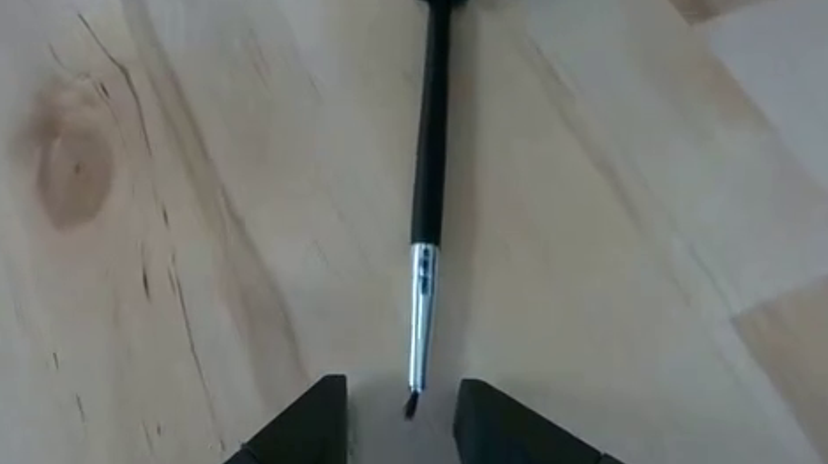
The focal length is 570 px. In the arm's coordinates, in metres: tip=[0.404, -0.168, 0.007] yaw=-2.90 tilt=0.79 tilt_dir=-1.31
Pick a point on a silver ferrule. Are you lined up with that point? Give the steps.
Silver ferrule: pixel (426, 253)
Where the gripper would land if lowered straight down: (415, 408)
Gap right in the image ≈ 0.003 m
Gap up in the image ≈ 0.031 m
Image right, in the arm's axes = (cos(yaw), sin(yaw)) = (cos(-2.90), sin(-2.90)) = (-0.971, -0.239)
Image up, in the arm's axes = (-sin(yaw), cos(yaw)) = (0.239, -0.971)
Move = gap right × image right + gap up × image up = 0.003 × (-0.971, -0.239) + 0.031 × (0.239, -0.971) = (0.004, -0.031) m
Goal = tip + move = (0.404, -0.168) + (0.004, -0.031) = (0.408, -0.199) m
Distance to move = √(0.004² + (-0.031)²) = 0.031 m
Lined up (within 0.02 m)? 0.031 ≥ 0.02, so no
